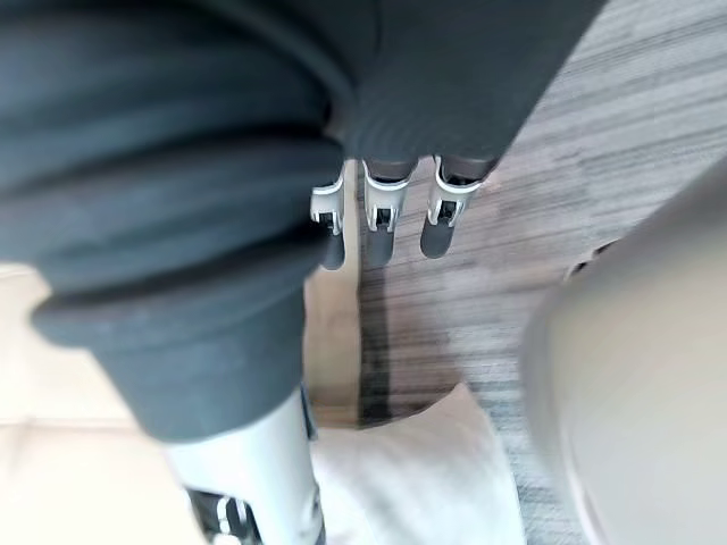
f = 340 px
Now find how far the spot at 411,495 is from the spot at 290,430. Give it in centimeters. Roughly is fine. Approx. 30 centimetres
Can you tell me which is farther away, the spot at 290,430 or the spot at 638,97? The spot at 638,97
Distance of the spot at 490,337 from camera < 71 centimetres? Yes
